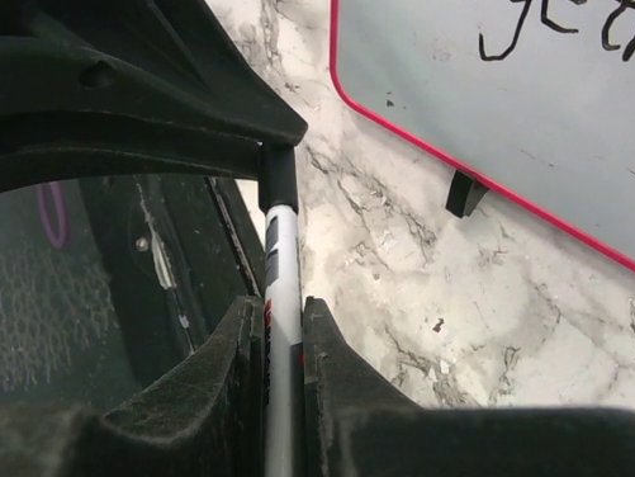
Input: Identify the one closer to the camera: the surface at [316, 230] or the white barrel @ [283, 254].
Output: the white barrel @ [283, 254]
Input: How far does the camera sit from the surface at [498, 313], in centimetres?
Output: roughly 34.0 centimetres
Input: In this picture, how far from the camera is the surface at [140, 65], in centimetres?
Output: roughly 15.1 centimetres
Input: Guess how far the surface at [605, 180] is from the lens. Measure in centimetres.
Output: roughly 27.5 centimetres
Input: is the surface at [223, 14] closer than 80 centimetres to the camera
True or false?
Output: true
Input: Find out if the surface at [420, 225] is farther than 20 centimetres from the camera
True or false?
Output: true
